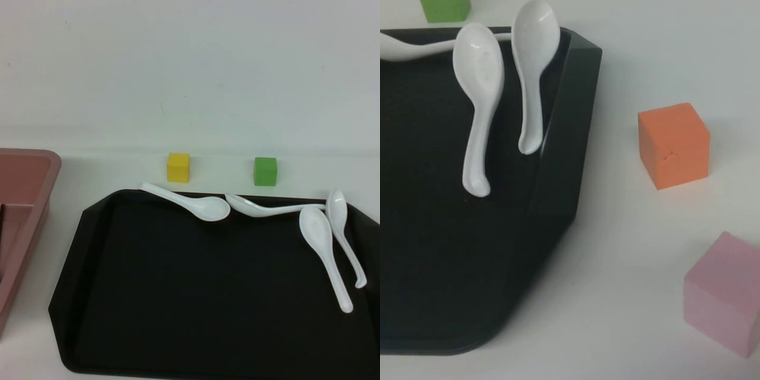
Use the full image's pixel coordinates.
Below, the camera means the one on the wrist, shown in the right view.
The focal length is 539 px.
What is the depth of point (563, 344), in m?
0.248
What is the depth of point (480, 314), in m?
0.256
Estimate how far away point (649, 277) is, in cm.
27.4
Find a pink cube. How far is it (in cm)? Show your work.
Location: (730, 291)
Opposite edges: (706, 335), (759, 248)
Span in pixels = √((759 − 706)² + (335 − 248)²) = 102 px
True span ≈ 4.6 cm
Distance = focal length × true span / span in pixels = 539 × 4.6 / 102 = 24.3 cm
